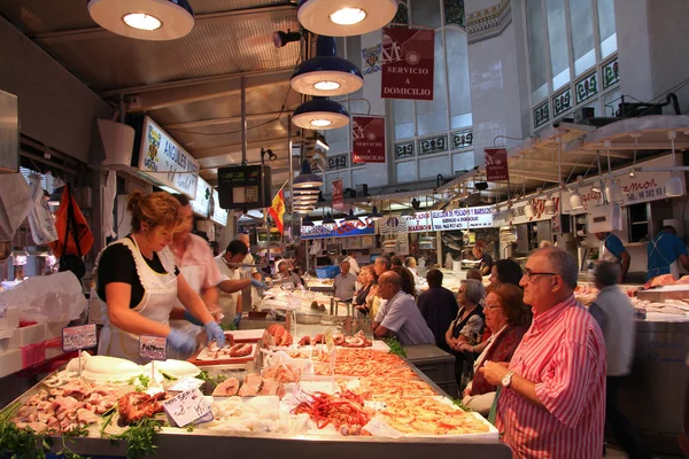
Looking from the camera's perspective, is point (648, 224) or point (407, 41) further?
point (648, 224)

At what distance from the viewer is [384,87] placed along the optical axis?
6.80m

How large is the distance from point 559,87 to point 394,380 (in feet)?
46.4

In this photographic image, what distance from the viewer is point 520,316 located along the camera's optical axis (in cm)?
401

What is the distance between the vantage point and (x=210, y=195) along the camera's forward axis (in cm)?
1228

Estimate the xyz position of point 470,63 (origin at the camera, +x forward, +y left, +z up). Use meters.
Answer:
(20.39, -4.77, 6.29)

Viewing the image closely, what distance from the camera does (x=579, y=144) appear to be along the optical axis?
29.0ft

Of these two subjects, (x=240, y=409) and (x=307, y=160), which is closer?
(x=240, y=409)

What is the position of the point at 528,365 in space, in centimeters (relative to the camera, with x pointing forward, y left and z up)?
(268, -92, -68)

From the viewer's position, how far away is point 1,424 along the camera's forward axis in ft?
7.29

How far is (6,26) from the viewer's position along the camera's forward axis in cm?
436

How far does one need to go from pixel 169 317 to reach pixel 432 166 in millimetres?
19707

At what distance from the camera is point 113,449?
7.06 feet

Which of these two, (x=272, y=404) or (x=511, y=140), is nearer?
(x=272, y=404)

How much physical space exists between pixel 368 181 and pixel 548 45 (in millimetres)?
10098

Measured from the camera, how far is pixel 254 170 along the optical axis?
22.1ft

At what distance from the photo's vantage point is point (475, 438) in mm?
2121

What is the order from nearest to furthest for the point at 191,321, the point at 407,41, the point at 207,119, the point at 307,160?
the point at 191,321
the point at 407,41
the point at 207,119
the point at 307,160

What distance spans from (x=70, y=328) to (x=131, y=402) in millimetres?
592

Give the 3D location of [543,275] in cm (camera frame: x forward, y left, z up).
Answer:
(270, -100, -23)

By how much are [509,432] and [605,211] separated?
7.01m

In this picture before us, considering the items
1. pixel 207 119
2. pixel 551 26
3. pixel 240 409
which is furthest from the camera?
pixel 551 26

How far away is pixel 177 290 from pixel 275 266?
26.8 ft
